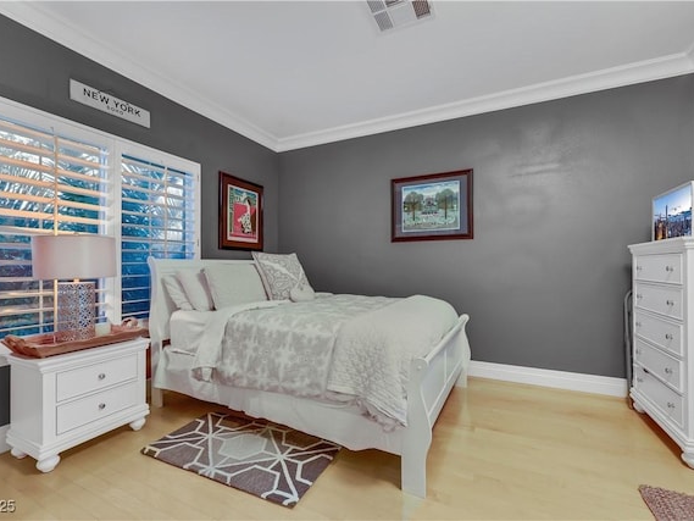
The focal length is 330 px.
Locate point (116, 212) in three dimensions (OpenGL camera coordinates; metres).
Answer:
(-1.68, 0.35, -2.37)

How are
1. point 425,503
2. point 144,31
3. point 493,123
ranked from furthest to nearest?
point 493,123 > point 144,31 > point 425,503

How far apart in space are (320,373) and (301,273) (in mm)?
1546

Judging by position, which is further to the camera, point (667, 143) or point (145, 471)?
point (667, 143)

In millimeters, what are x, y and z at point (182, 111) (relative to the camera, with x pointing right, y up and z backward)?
(-1481, 1335, -2946)

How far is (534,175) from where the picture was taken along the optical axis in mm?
3021

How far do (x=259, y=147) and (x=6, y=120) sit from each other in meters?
2.31

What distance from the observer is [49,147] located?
2.03 metres

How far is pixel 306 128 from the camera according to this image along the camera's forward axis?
12.5ft

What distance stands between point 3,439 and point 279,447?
61.4 inches

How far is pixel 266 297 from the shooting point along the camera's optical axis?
9.48ft

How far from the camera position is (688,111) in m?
2.60

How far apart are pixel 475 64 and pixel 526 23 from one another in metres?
0.46

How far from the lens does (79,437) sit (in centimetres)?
176

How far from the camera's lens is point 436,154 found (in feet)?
11.1

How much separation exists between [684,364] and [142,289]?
11.5ft

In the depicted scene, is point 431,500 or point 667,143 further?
point 667,143

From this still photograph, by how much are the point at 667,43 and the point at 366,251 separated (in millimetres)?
2812

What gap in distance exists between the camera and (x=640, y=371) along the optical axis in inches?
93.0

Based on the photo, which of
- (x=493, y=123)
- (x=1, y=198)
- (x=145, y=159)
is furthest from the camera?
(x=493, y=123)

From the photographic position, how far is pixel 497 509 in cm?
147

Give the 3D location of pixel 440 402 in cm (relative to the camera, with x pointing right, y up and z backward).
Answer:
(57, -87, -208)

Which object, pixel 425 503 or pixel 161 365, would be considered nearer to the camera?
pixel 425 503
